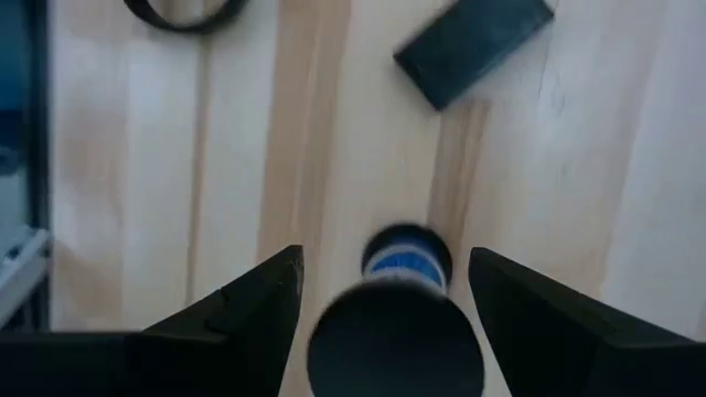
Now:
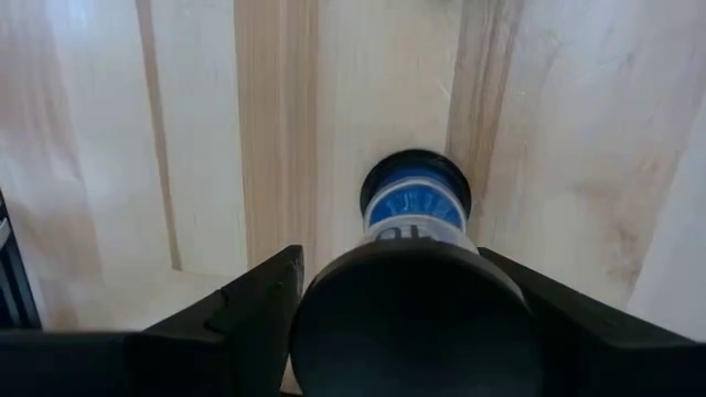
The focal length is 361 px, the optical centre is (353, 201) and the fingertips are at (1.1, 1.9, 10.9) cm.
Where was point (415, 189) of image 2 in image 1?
[406, 254]
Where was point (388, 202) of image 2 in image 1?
[384, 261]
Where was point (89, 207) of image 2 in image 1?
[123, 254]
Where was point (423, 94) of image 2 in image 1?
[408, 183]
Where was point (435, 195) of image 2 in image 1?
[421, 260]
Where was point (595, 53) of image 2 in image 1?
[538, 163]
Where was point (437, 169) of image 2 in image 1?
[425, 240]
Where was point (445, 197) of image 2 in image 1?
[429, 262]
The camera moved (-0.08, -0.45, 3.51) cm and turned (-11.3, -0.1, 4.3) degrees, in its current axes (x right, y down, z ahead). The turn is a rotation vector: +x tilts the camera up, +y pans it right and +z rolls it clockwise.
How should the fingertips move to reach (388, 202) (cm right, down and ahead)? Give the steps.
Match in image 1: (384, 261)
Lens distortion: small, but there's too little parallax to triangulate reliably
Depth by eye ≈ 13.3 cm
Right of the camera = (x − centre x) × depth / focal length = (388 − 353) × 13.3 / 361 = 1.3 cm
Down from the camera = (y − centre y) × depth / focal length = (202 − 201) × 13.3 / 361 = 0.0 cm
Offset = (right, down, depth) − fingertips = (1.3, 0.0, 13.3) − (1.1, 1.9, 10.9) = (0.2, -1.9, 2.4) cm
Between the fingers? no
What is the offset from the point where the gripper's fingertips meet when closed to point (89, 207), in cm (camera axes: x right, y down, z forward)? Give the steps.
Match in image 1: (123, 254)
Lens distortion: small
Without the rotation = (123, 254) rotated by (11.3, 0.1, -4.3) degrees = (129, 199)
Shift in x = 129 − 89 = 40 px
Pixels from centre = 129 − 353 = -224 px
Depth = (focal length × move right − pixels from centre × move ahead) / shift = (361 × (-0.08) − (-224) × 3.51) / 40 = (-28.88 − (-786.24)) / 40 = 757.36 / 40 = 18.9 cm
Right of the camera ≈ -14.0 cm
Down from the camera ≈ 0.4 cm
Offset = (right, down, depth) − fingertips = (-14.0, 0.4, 18.9) − (1.1, 1.9, 10.9) = (-15.1, -1.5, 8.0) cm
Between the fingers? no
